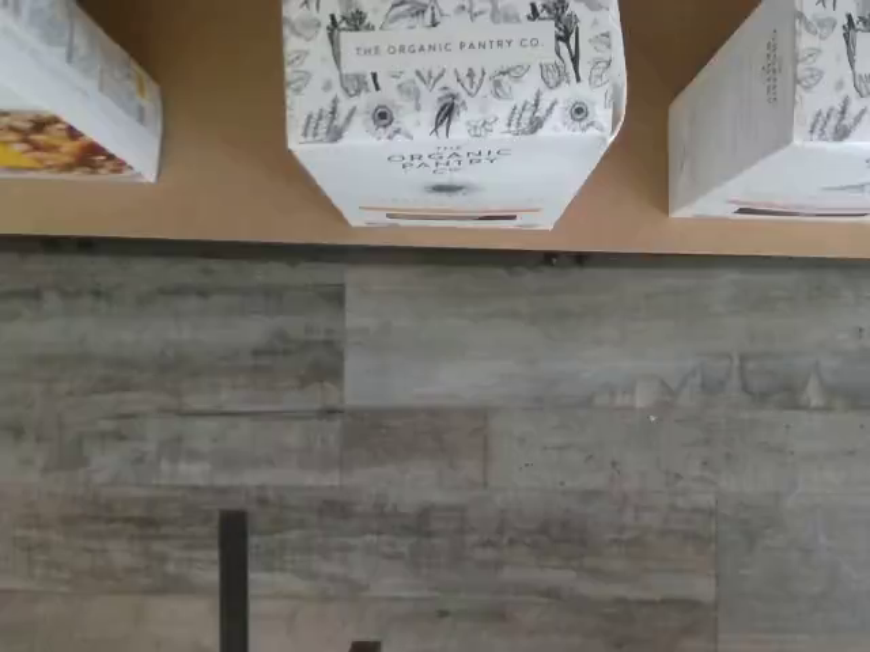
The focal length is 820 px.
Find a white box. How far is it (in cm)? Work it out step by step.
Position in the image: (439, 112)
Endpoints: (288, 114), (623, 114)
Apparent size = 623 − 288 = 335 px
Physical size ≈ 12.1 cm
Depth = focal length × physical size / apparent size = 820 × 12.1 / 335 = 29.6 cm
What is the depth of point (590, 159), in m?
0.328
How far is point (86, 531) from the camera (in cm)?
54.7
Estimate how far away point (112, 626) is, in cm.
54.5
